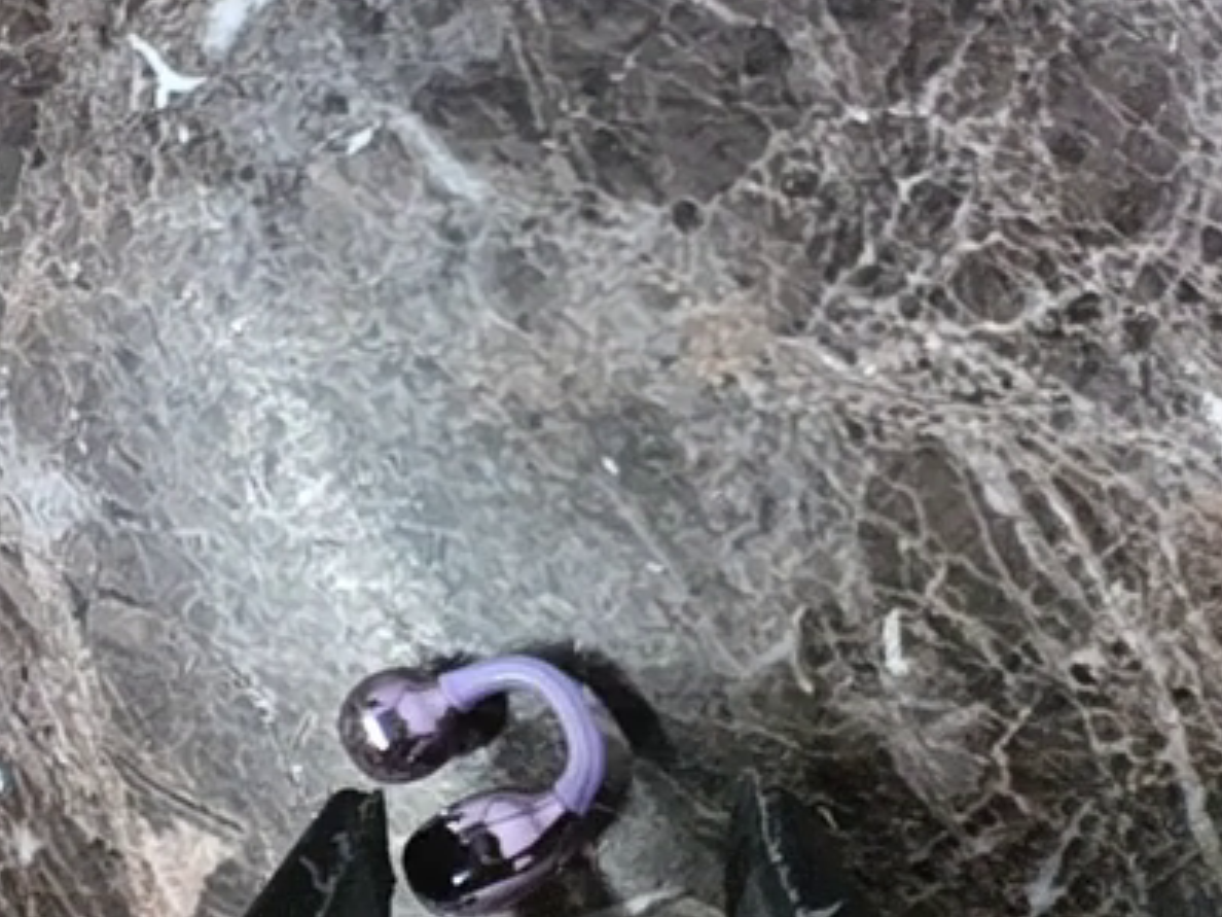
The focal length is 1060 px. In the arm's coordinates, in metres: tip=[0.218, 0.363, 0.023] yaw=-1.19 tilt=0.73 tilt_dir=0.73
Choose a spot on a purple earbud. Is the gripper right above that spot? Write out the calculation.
Purple earbud: pixel (476, 856)
Going straight down, the gripper lands at: (559, 837)
Gap right in the image ≈ -0.007 m
Gap up in the image ≈ -0.001 m
Image right, in the arm's axes = (cos(yaw), sin(yaw)) = (cos(-1.19), sin(-1.19)) = (0.372, -0.928)
Image up, in the arm's axes = (-sin(yaw), cos(yaw)) = (0.928, 0.372)
Move = gap right × image right + gap up × image up = -0.007 × (0.372, -0.928) + (-0.001) × (0.928, 0.372) = (-0.004, 0.006) m
Goal = tip + move = (0.218, 0.363) + (-0.004, 0.006) = (0.214, 0.369) m
Length of the move = √((-0.004)² + 0.006²) = 0.007 m
Lined up (within 0.02 m)? 0.007 < 0.02, so yes
